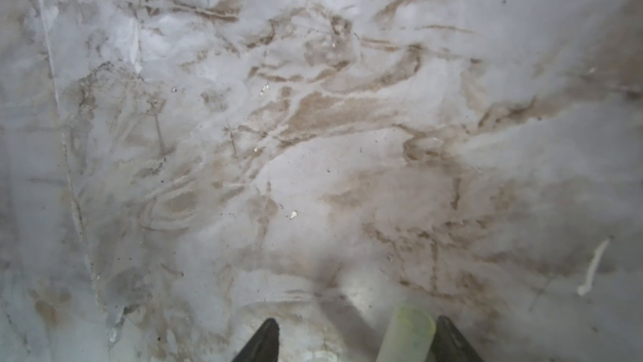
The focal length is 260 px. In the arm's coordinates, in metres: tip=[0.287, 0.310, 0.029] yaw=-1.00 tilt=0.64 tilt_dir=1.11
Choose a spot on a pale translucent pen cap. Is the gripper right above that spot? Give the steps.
Pale translucent pen cap: at (400, 360)
Going straight down, the gripper lands at: (369, 319)
Error right in the image ≈ 0.013 m
Error up in the image ≈ -0.012 m
Image right, in the arm's axes = (cos(yaw), sin(yaw)) = (cos(-1.00), sin(-1.00)) = (0.540, -0.841)
Image up, in the arm's axes = (-sin(yaw), cos(yaw)) = (0.841, 0.540)
Move = error right × image right + error up × image up = 0.013 × (0.540, -0.841) + (-0.012) × (0.841, 0.540) = (-0.003, -0.017) m
Goal = tip + move = (0.287, 0.310) + (-0.003, -0.017) = (0.284, 0.293) m
Distance to move = √((-0.003)² + (-0.017)²) = 0.017 m
Lined up (within 0.02 m)? 0.017 < 0.02, so yes
